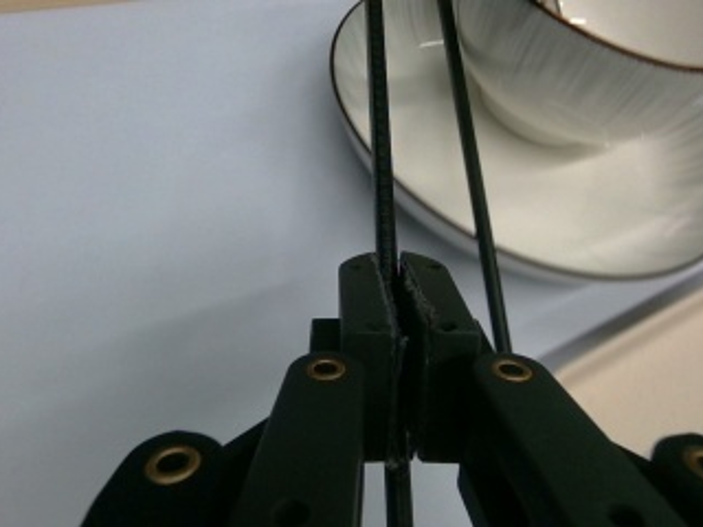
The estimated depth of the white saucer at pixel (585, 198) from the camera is 21.1 cm.
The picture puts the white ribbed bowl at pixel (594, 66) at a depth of 15.8 cm.
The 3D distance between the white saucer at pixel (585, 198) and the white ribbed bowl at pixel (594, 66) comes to 6.8 cm.
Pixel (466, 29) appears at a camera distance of 18.8 cm.
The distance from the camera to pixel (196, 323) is 15.4 cm.
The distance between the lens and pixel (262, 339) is 15.6 cm.
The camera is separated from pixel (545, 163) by 21.7 cm.
